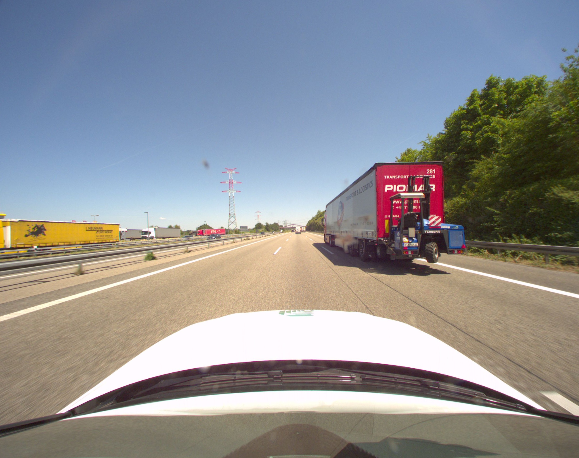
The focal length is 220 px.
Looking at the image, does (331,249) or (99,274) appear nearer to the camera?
(99,274)

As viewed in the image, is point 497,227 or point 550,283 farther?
point 497,227

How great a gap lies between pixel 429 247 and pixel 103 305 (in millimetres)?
7927

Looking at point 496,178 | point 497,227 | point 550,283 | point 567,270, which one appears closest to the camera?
point 550,283

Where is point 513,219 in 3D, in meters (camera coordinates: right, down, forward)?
(12.61, -0.44, 12.43)

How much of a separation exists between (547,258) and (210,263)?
50.8 feet

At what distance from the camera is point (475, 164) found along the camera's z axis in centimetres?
1777

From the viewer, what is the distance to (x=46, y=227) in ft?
82.6

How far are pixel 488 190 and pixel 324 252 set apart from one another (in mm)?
13353

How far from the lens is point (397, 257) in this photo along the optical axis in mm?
7380

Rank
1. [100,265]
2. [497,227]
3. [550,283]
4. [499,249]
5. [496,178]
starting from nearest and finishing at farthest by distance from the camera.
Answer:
[550,283] → [100,265] → [499,249] → [497,227] → [496,178]

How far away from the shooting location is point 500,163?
47.8 feet

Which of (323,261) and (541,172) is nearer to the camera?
(323,261)

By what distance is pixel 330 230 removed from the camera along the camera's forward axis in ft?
64.0

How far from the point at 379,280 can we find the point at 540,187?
1228cm

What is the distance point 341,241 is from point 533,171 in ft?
38.3

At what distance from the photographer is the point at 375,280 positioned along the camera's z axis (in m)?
6.45

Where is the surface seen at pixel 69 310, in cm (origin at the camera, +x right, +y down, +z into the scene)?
(-454, 164, 438)

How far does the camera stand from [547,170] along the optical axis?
41.6 ft

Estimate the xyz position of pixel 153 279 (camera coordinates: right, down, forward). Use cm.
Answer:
(-439, 162, 681)

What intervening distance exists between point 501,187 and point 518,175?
1.03 m

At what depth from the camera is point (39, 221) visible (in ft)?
80.7

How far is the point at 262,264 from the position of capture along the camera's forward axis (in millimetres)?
9900
